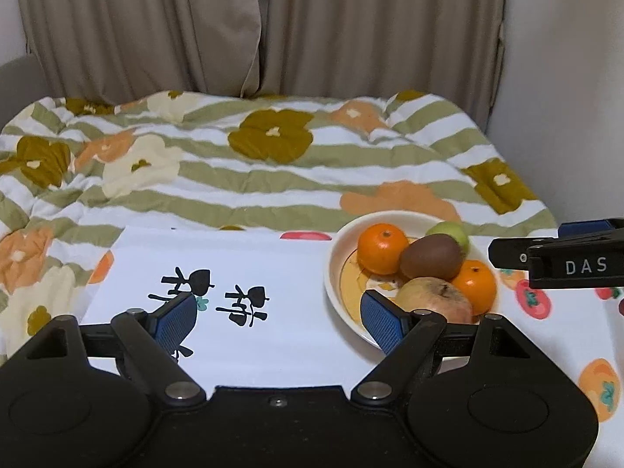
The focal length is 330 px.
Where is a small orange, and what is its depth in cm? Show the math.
Position in the image: (383, 242)
Endpoints: (371, 272), (390, 224)
Apparent size = sqrt((390 - 371)^2 + (272 - 224)^2) = 52 px
True size: about 5.5 cm
Distance = focal length * true size / apparent size = 330 * 5.5 / 52 = 34.9 cm
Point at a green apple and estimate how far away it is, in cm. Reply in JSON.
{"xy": [449, 225], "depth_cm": 33.0}
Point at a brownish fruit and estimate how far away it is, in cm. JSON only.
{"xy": [432, 255], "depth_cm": 28.4}
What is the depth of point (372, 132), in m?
1.01
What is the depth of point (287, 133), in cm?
92.7
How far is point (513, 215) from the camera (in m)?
0.66
